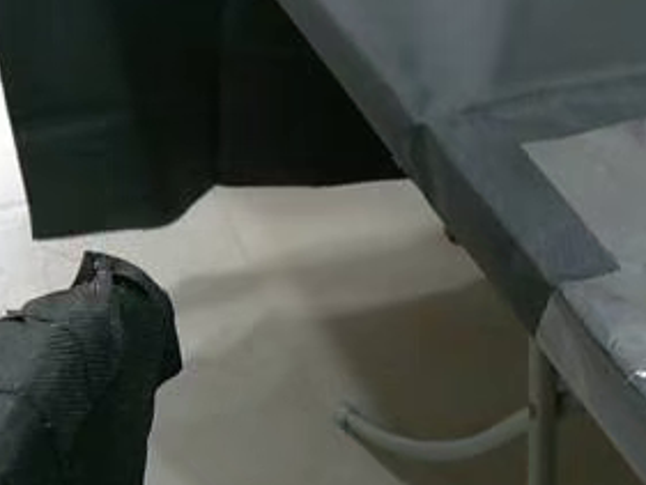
1. What distance separates pixel column 626, row 129 from the camera? Answer in inches. No need to be exact. Format: JSON
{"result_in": 10}
2. distance from pixel column 626, row 129 to pixel column 389, row 453? Answer in inches. No need to be exact. Format: JSON
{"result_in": 31}
3. Estimate the distance from the camera to pixel column 621, row 293. Answer in inches. No need to be exact. Format: JSON
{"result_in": 8}
4. Distance from camera: which is greater, pixel column 502, row 281 or pixel column 389, row 453? Format: JSON
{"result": "pixel column 389, row 453"}
5. Quick one: depth of pixel column 444, row 8? Answer in inches. No need to be exact. Format: JSON
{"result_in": 12}
6. I'm checking: pixel column 644, row 283 further than 10in from the camera? Format: JSON
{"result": false}
